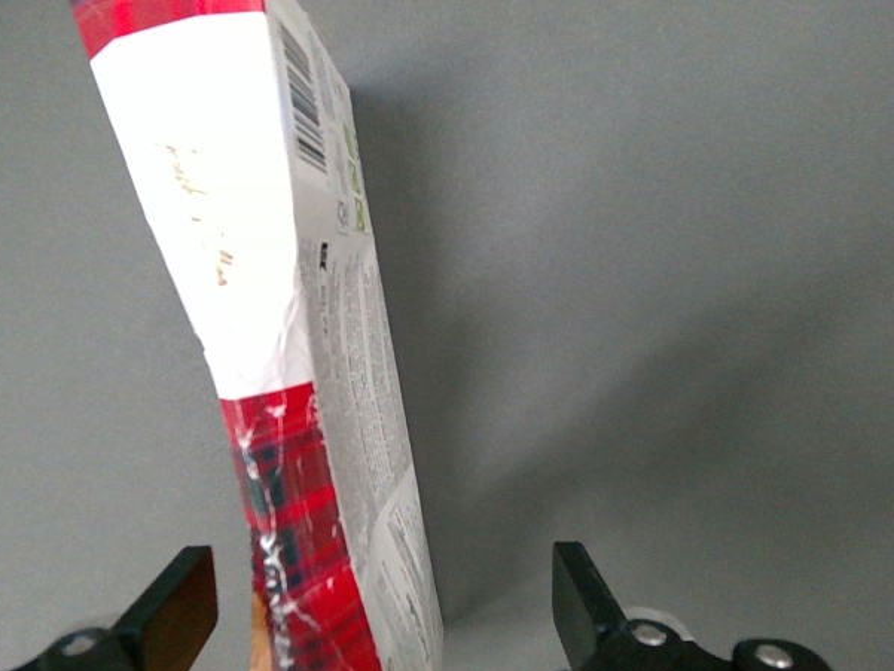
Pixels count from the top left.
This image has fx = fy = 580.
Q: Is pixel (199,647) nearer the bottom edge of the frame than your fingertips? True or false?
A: True
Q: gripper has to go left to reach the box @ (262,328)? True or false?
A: True
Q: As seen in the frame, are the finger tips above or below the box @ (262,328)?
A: Below
